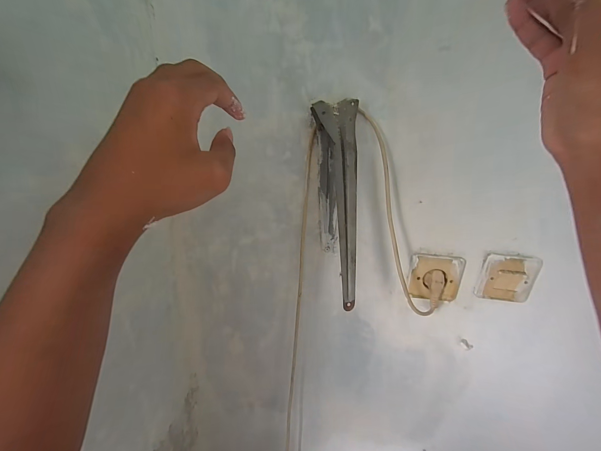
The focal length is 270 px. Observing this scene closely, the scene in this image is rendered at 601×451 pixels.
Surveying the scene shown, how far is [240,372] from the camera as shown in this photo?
0.563m

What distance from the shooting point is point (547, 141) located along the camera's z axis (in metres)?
0.231

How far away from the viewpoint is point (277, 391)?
57.5cm

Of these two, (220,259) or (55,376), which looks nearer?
(55,376)

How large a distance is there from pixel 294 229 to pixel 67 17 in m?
0.361

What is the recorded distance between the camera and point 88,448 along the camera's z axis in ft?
1.112

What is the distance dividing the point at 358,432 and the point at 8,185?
0.698 meters

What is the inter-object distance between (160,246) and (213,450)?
1.895ft

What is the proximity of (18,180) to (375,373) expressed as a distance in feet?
1.922

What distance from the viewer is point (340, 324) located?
1.642 ft

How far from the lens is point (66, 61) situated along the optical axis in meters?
0.277

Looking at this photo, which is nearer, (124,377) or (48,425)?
(48,425)

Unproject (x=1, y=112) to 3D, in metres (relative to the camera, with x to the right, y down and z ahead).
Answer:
(-0.250, -0.095, 0.224)

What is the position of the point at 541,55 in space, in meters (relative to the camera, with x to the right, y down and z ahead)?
(0.202, -0.142, 0.225)

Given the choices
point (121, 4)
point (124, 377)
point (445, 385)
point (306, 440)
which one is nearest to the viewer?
point (121, 4)

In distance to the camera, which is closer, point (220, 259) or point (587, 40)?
point (587, 40)

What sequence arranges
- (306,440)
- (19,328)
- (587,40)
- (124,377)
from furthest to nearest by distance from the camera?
1. (306,440)
2. (124,377)
3. (587,40)
4. (19,328)

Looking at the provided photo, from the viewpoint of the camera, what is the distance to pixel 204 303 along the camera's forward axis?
1.693 feet

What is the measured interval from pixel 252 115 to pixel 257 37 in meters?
0.098

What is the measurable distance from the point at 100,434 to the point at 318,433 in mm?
431

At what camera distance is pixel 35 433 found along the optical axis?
0.520ft

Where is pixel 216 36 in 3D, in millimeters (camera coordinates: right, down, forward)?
(-113, -254, 360)

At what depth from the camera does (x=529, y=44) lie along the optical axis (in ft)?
0.739
